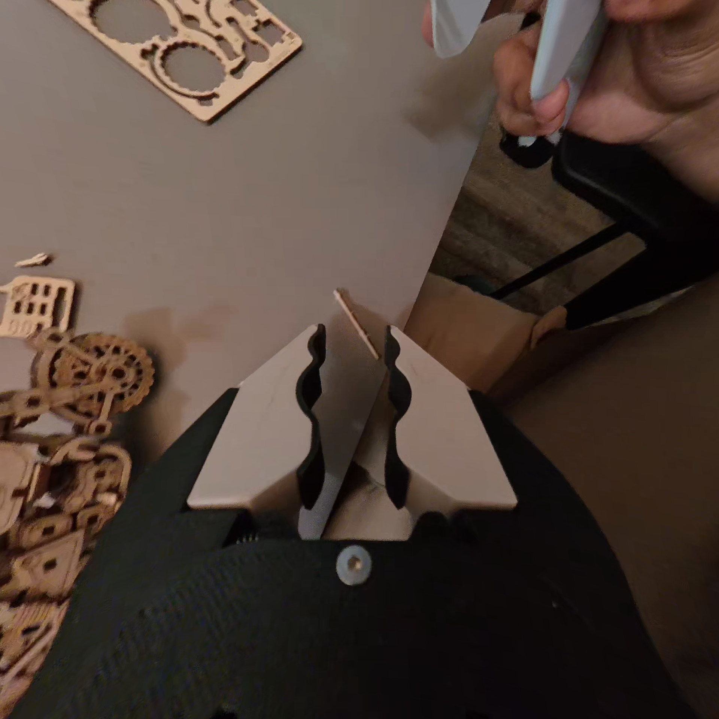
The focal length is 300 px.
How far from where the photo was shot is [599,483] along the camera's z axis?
156 millimetres

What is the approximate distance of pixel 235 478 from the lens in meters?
0.068

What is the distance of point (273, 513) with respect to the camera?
0.065 metres

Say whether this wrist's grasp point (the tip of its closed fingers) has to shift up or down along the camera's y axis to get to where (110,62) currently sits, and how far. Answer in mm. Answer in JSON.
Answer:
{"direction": "up", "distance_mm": 145}

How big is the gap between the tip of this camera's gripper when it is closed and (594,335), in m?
0.191

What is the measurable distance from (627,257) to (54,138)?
5.818 feet

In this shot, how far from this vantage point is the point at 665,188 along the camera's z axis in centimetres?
21.6

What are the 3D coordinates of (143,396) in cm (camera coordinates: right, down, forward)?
(-9.6, 1.6, 13.4)

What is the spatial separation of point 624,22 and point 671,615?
0.255 metres

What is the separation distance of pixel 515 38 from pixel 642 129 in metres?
0.091

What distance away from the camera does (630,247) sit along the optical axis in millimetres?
1319

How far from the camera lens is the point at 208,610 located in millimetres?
45

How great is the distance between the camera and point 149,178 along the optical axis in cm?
15.8

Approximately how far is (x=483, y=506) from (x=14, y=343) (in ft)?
0.639

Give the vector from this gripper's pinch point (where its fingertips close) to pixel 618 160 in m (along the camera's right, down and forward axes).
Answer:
(0.185, -0.128, 0.063)

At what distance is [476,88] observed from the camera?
225 mm

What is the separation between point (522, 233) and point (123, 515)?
1.413 metres

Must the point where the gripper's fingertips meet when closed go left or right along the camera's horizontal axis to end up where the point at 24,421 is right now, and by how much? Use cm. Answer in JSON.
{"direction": "left", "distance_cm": 11.0}

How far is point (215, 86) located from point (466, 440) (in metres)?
0.231

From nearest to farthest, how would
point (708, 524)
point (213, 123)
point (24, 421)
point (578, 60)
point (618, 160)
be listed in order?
point (24, 421) → point (708, 524) → point (578, 60) → point (213, 123) → point (618, 160)

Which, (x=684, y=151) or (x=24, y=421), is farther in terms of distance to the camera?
(x=684, y=151)

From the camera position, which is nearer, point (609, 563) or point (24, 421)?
point (609, 563)

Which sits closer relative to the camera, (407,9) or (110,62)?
(110,62)

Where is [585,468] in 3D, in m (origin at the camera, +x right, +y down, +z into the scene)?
(0.122, 0.059, 0.163)

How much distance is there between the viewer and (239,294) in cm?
16.0

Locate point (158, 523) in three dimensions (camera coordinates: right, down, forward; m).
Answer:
(-0.040, 0.032, 0.060)

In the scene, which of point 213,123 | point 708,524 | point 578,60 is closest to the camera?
point 708,524
